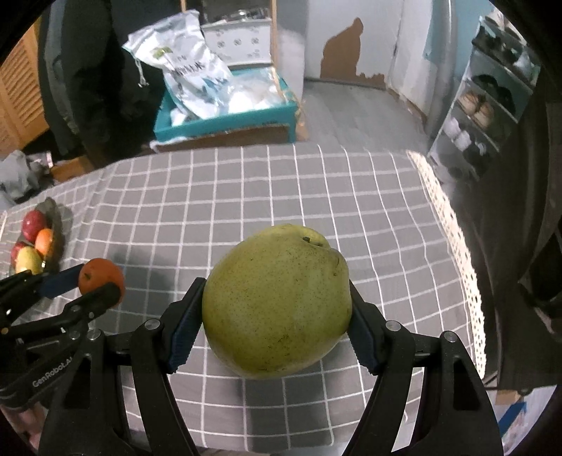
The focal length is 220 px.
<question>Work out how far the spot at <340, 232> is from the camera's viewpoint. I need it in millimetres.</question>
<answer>276 mm.</answer>
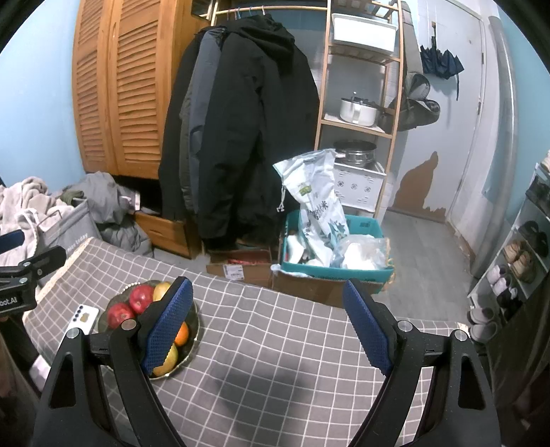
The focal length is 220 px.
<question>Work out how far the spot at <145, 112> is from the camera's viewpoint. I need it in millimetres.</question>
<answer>655 mm.</answer>
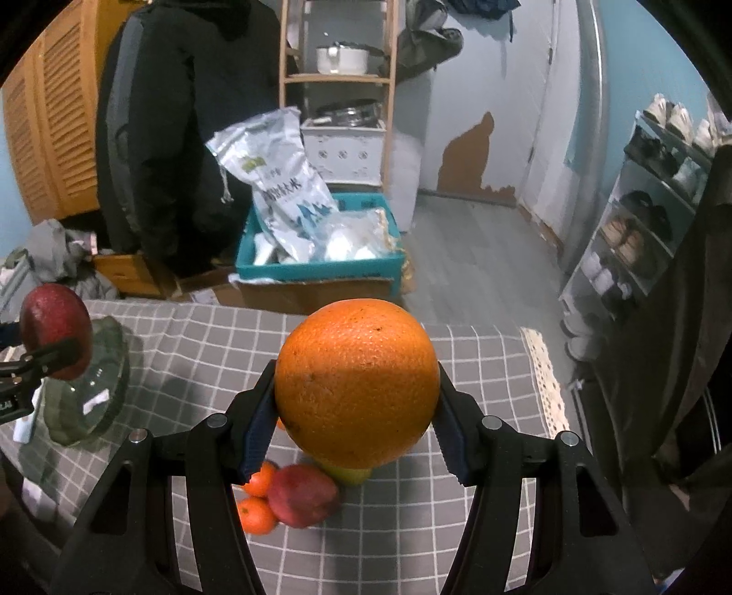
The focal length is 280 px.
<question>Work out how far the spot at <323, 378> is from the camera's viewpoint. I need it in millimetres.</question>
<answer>85 mm.</answer>
